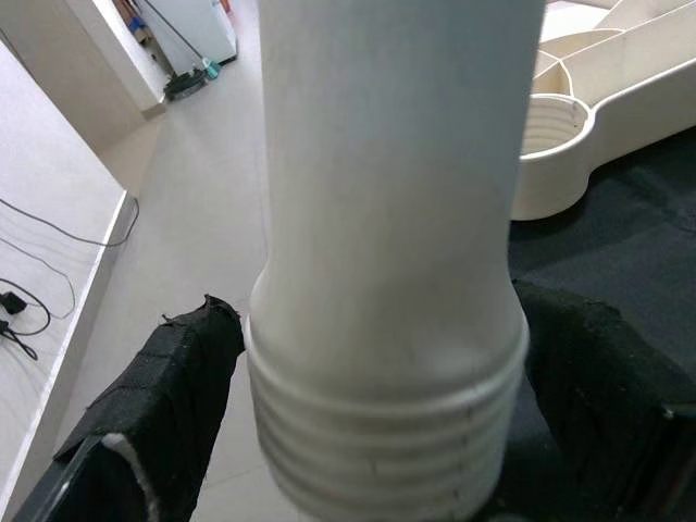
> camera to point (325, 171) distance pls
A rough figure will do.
2 in.
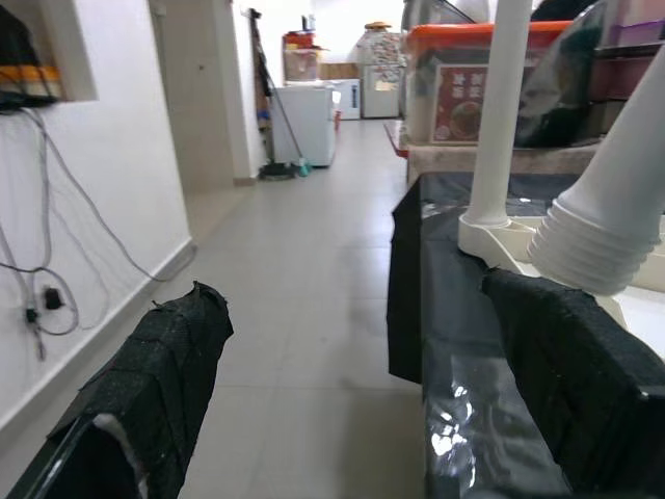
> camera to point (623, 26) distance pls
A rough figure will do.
40 in.
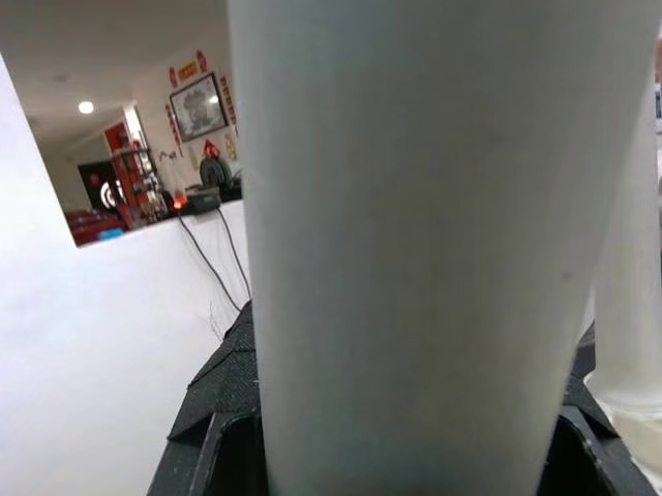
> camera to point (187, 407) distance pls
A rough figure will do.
3 in.
